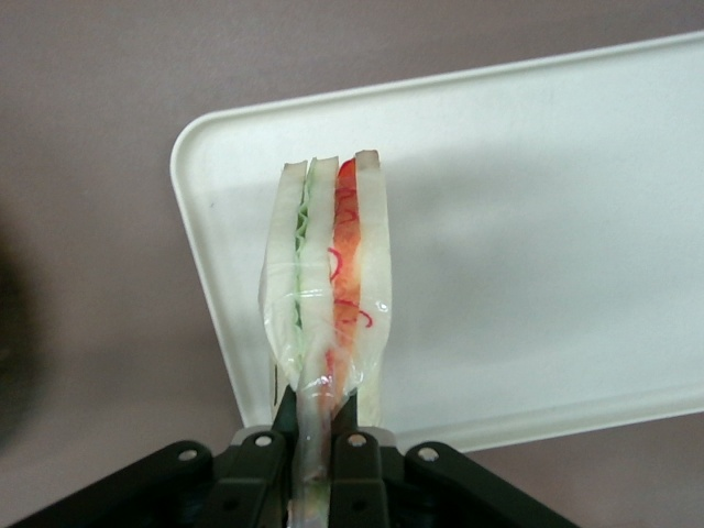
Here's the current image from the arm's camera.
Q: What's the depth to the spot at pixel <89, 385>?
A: Somewhere near 304 millimeters.
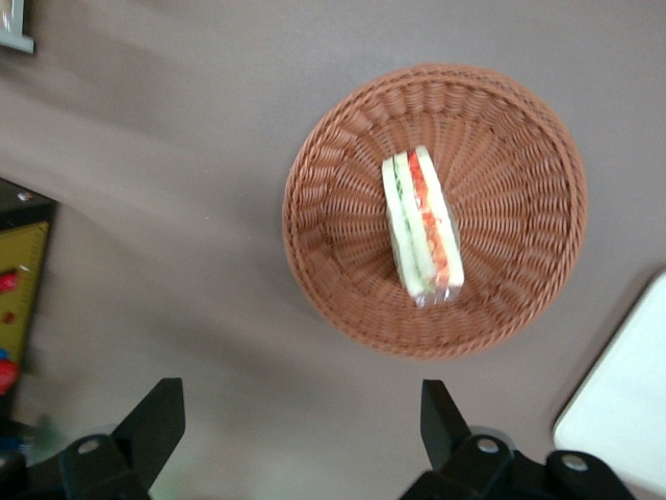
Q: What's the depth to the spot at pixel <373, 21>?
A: Somewhere near 401 millimeters.
